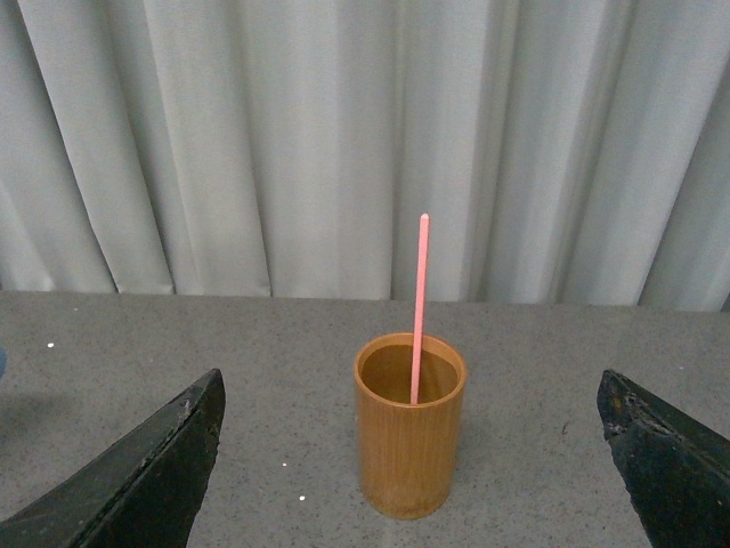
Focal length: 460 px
depth at point (x=342, y=385): 495 millimetres
viewer distance to point (x=47, y=170): 557 millimetres
depth reading for point (x=436, y=501): 366 millimetres
far object point (x=45, y=488) vs point (x=704, y=171): point (x=704, y=171)
depth of point (x=331, y=400): 477 millimetres
3D distance between point (x=331, y=400) and point (x=342, y=385): 24 millimetres
